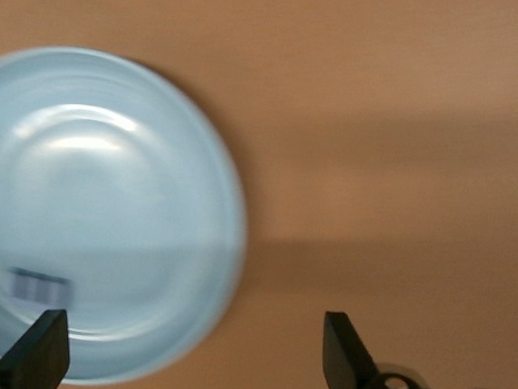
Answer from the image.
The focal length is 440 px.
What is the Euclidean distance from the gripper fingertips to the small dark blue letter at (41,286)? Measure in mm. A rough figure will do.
151
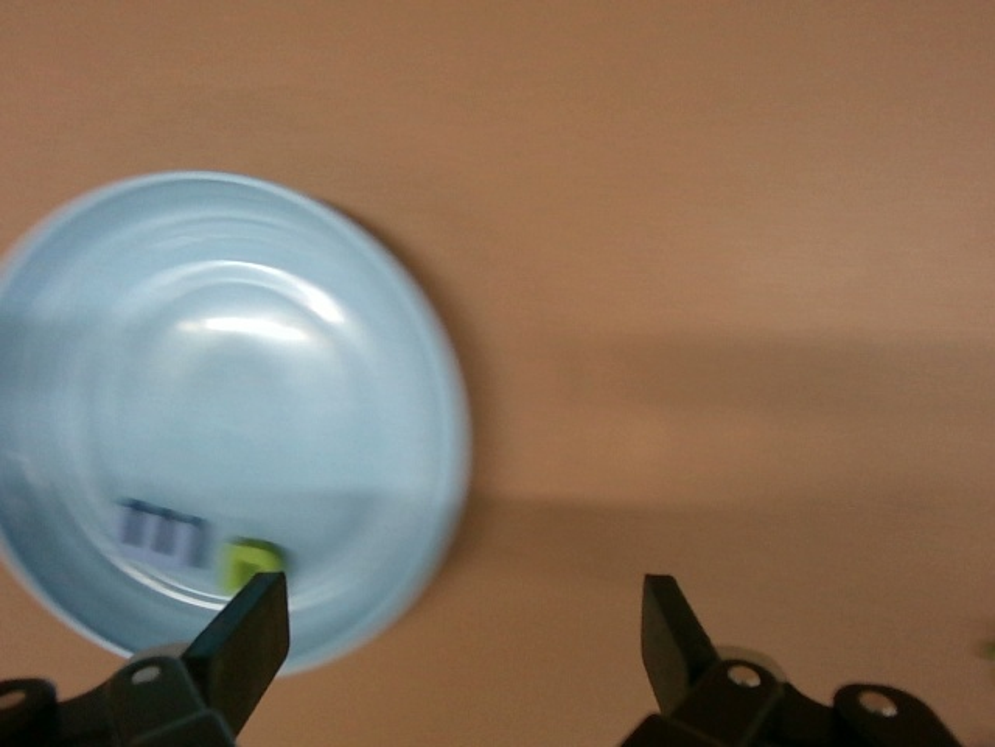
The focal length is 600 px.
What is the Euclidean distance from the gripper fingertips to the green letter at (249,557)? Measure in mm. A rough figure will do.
132
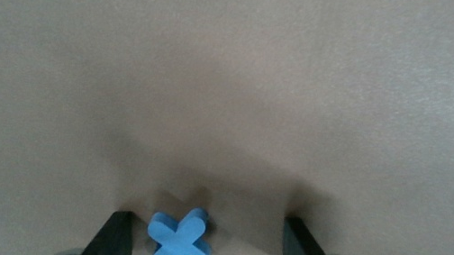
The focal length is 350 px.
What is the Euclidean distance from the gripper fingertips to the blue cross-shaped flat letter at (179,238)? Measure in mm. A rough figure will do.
27
